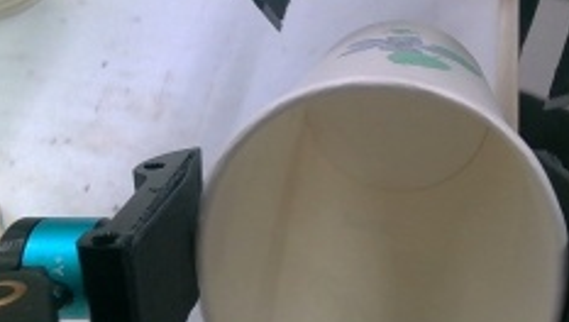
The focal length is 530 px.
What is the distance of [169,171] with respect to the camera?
0.310 feet

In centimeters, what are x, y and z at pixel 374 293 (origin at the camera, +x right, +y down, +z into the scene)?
(2.1, 3.1, 12.3)

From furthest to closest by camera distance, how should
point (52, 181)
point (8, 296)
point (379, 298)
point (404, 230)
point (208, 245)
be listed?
1. point (52, 181)
2. point (404, 230)
3. point (379, 298)
4. point (208, 245)
5. point (8, 296)

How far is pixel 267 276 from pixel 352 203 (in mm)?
51

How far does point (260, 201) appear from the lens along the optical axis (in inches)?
4.54

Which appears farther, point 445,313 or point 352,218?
point 352,218

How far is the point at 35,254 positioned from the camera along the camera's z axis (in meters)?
0.08

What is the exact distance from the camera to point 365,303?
0.393ft

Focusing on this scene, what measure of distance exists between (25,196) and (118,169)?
0.04 metres

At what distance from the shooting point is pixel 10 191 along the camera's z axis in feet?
0.80

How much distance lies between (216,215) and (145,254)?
20mm

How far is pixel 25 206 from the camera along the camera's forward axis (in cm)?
24.1

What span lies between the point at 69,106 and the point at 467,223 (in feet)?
0.68

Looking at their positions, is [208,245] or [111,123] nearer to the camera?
[208,245]

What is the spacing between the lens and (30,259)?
83 millimetres

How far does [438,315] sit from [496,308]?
16 mm

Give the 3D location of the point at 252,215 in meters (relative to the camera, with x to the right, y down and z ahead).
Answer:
(-0.006, 0.012, 0.111)

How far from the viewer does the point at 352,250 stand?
13.7cm

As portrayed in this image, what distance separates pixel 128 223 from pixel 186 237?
0.02 meters

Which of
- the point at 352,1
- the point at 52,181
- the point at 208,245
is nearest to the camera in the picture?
the point at 208,245

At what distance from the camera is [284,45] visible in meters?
0.28

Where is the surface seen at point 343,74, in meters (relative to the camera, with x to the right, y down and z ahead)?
(0.009, -0.013, 0.083)

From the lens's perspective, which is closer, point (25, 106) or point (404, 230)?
point (404, 230)
